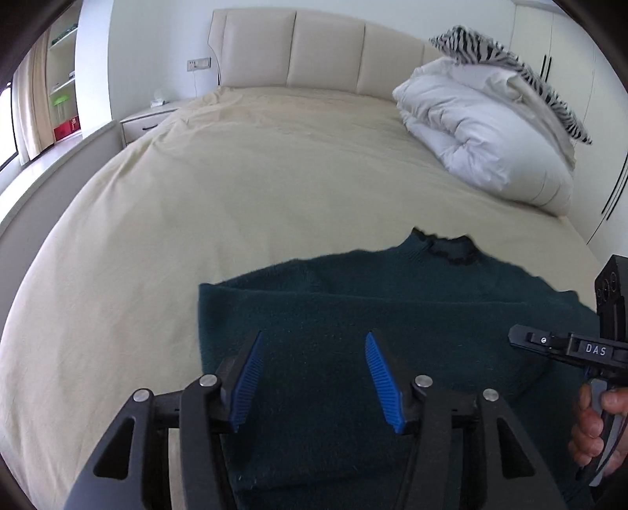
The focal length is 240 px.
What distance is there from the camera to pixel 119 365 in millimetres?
119

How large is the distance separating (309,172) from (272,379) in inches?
11.29

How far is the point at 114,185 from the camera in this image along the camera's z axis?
0.261 m

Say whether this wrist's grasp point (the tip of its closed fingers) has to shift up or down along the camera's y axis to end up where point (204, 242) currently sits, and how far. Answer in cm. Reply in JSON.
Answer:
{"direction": "up", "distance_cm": 6.3}

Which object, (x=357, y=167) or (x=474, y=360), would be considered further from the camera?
(x=357, y=167)

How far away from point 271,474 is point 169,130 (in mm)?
691

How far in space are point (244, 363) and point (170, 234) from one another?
18.4 centimetres

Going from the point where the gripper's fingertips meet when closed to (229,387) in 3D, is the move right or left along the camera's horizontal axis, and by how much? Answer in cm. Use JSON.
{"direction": "left", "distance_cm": 2.8}

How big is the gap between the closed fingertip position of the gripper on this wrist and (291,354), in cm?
2.4

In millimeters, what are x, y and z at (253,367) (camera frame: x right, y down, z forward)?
(-25, 40, 94)

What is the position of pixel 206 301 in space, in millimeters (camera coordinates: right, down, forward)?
(-76, 20, 159)

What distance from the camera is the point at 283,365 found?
0.138m

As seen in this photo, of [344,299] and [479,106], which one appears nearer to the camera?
[344,299]

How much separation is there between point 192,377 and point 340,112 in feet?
2.993

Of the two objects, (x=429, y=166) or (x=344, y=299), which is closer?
(x=344, y=299)

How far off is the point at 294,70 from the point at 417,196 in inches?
53.18

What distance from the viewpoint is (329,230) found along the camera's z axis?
0.246 m

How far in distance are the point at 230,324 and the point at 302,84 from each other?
1542mm

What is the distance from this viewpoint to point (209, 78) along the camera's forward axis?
3.615 ft

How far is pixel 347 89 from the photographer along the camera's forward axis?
1.170 metres

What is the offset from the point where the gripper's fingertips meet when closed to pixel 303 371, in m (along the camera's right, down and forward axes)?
(-0.006, 0.025, 0.006)

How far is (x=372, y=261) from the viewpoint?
0.714ft

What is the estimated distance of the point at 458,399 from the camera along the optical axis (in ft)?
0.214

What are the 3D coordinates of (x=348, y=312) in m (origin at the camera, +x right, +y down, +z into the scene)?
(0.025, 0.028, 0.168)

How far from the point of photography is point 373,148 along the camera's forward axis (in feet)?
1.525

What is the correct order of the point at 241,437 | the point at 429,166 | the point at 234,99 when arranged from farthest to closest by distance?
the point at 234,99 > the point at 429,166 > the point at 241,437

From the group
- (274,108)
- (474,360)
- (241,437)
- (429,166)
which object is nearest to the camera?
(241,437)
